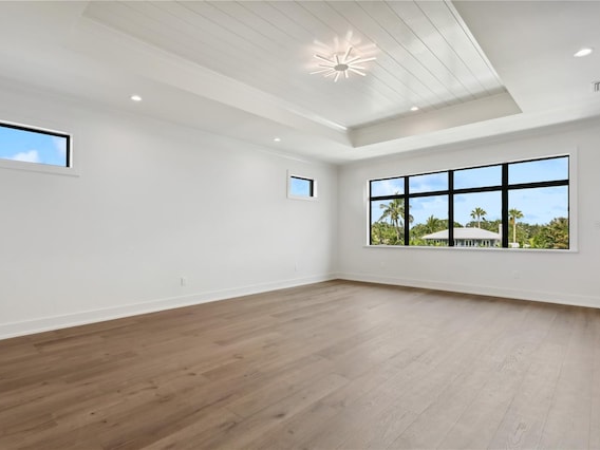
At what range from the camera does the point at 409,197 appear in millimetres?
6858

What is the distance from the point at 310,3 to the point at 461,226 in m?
4.89

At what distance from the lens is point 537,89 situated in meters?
3.73

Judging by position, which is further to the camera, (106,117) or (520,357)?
(106,117)

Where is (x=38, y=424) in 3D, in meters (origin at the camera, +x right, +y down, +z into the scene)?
(-1.48, 1.13, 1.86)

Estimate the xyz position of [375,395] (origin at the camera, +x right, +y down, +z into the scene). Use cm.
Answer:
(50, 113, 221)

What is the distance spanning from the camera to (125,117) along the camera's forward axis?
4.29 m

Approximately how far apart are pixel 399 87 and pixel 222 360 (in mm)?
3737

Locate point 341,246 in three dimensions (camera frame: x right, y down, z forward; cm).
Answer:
(96, 50, 769)

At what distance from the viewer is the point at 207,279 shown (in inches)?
203

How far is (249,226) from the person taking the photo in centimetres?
581

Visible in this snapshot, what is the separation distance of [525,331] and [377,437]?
9.19ft

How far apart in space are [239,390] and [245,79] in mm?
3341

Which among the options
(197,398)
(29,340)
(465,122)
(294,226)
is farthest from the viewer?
(294,226)

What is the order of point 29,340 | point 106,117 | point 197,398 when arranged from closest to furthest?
point 197,398 < point 29,340 < point 106,117

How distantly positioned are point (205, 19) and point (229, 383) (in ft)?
9.63

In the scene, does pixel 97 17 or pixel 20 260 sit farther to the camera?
pixel 20 260

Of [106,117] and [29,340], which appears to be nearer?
[29,340]

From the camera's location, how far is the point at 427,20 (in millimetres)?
2848

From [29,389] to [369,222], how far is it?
630cm

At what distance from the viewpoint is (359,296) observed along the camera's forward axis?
18.3 ft

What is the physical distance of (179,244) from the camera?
15.8ft

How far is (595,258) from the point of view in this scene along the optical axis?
4.81m
